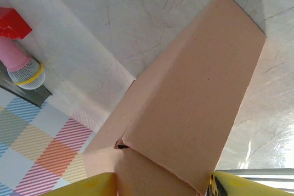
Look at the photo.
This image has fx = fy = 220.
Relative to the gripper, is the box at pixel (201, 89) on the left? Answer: No
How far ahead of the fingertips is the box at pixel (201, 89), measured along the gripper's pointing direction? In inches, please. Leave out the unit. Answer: 0.9
